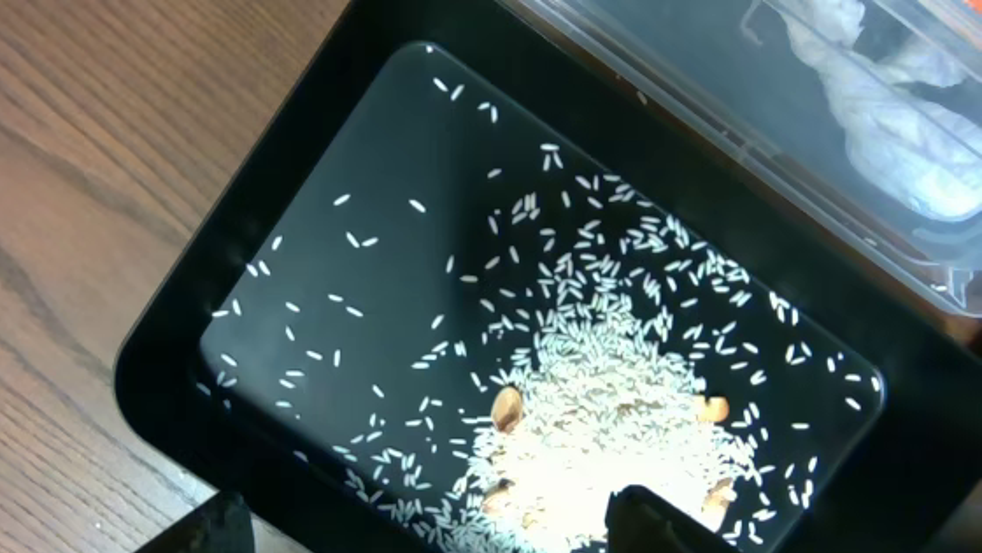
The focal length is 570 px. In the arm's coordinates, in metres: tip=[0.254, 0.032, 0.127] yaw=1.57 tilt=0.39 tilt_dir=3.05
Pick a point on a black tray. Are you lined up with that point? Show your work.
Black tray: pixel (905, 476)
Spot straight below the gripper: (409, 378)
Error right in the picture ≈ 0.191 m
Error up in the picture ≈ -0.033 m
Picture right, in the arm's axes = (cos(yaw), sin(yaw)) = (cos(1.57), sin(1.57)) = (0.001, 1.000)
Picture up, in the arm's axes = (-sin(yaw), cos(yaw)) = (-1.000, 0.001)
Move = error right × picture right + error up × picture up = 0.191 × (0.001, 1.000) + (-0.033) × (-1.000, 0.001) = (0.033, 0.191) m
New position = tip + move = (0.254, 0.032) + (0.033, 0.191) = (0.287, 0.223) m
Distance to move = √(0.033² + 0.191²) = 0.194 m
Lined up (within 0.02 m)? 0.194 ≥ 0.02, so no
